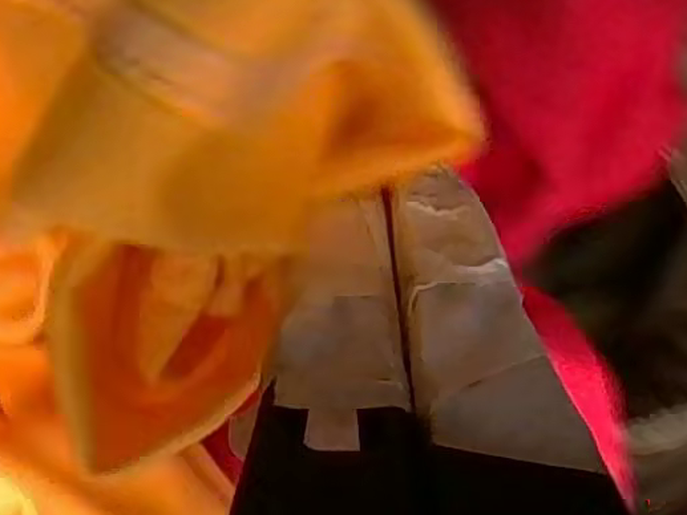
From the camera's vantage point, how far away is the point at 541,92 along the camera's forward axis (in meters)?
0.157

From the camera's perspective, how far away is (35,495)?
0.478 ft

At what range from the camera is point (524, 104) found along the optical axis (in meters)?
0.157

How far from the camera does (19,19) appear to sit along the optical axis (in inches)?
4.96

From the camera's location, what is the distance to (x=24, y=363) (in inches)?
5.72

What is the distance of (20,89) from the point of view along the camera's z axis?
12.9 centimetres

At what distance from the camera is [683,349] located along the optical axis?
0.204 meters
